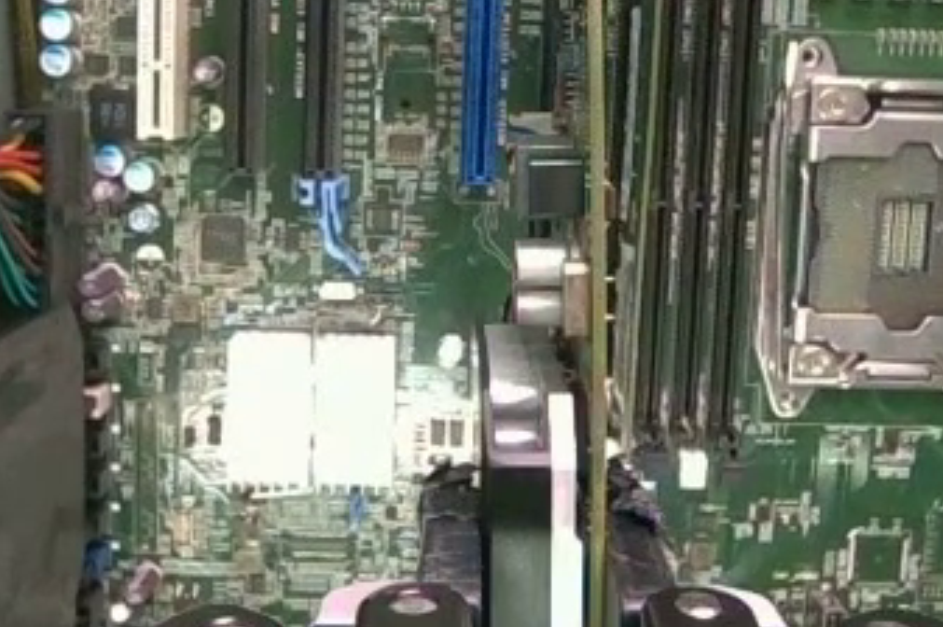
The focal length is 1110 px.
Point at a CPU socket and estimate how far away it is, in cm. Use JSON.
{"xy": [905, 183], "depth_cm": 29.4}
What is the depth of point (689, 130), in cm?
29.1
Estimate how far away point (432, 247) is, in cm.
29.4
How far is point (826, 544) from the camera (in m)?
0.307
